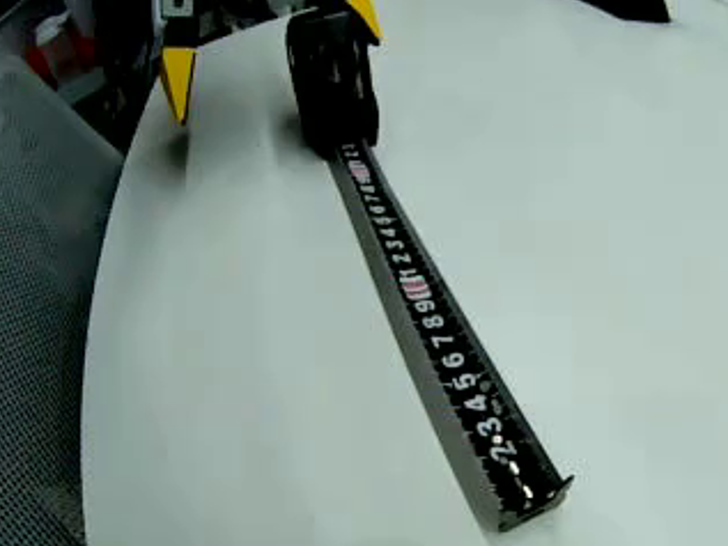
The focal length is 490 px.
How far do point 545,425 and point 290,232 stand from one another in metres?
0.159

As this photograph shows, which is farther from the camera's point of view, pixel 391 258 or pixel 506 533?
pixel 391 258

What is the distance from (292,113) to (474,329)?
231 millimetres

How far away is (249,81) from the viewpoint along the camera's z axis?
432 mm

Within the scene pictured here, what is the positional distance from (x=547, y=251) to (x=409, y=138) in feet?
0.404

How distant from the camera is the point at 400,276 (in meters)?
0.206

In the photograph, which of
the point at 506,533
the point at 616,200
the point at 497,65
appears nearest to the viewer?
the point at 506,533

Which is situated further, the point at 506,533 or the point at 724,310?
the point at 724,310

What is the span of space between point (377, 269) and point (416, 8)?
0.397 metres

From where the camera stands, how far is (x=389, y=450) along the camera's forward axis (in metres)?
0.164

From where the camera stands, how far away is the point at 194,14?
0.946 feet

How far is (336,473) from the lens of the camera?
0.532 ft

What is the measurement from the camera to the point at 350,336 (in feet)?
0.661

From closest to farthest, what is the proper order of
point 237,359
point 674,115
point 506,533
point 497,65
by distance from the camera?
point 506,533, point 237,359, point 674,115, point 497,65

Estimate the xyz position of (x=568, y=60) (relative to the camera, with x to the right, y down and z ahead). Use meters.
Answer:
(0.157, -0.182, 0.353)

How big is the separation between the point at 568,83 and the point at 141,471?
36.0 cm

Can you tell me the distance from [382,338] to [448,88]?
0.218 metres

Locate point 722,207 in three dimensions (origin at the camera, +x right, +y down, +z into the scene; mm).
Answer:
(195, -43, 217)

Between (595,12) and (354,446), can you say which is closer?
(354,446)

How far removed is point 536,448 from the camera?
5.60 inches

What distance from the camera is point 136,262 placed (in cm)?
26.7

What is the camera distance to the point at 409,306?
19.4 centimetres

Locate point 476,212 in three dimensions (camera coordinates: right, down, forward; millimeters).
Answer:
(55, -31, 239)
